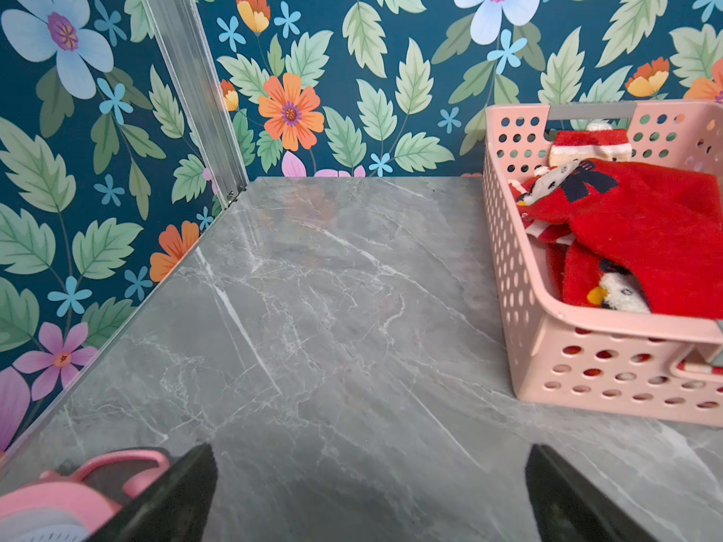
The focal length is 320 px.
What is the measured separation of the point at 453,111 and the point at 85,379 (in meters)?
0.43

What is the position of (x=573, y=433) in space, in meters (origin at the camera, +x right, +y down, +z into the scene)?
(0.120, 0.086, 0.173)

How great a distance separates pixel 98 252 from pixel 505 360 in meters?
0.37

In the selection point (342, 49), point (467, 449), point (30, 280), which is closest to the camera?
point (467, 449)

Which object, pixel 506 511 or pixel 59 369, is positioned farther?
pixel 59 369

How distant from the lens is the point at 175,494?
2.92 inches

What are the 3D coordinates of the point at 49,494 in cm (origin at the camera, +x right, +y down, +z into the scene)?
(-13.5, 9.1, 14.4)

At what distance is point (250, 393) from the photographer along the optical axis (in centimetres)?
21.7

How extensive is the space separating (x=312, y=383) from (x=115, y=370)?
14.9cm

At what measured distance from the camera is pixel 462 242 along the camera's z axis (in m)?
0.31

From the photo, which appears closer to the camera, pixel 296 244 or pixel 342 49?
pixel 296 244

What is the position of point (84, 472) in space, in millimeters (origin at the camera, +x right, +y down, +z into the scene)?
(-150, 103, 180)

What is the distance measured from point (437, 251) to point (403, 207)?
87 millimetres

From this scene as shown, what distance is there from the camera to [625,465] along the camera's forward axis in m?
0.16

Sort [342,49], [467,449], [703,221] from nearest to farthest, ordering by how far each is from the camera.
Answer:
[467,449], [703,221], [342,49]

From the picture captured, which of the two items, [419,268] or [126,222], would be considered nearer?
[419,268]

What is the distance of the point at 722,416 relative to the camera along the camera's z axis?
16.1 cm

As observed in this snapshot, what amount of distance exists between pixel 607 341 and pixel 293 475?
0.556 ft

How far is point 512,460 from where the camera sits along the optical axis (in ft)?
0.55

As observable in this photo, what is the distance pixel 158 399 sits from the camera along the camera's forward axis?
0.22 m

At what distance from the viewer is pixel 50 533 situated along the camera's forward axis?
0.446 feet

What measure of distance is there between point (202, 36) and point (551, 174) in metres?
0.43

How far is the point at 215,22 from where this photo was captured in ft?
1.30
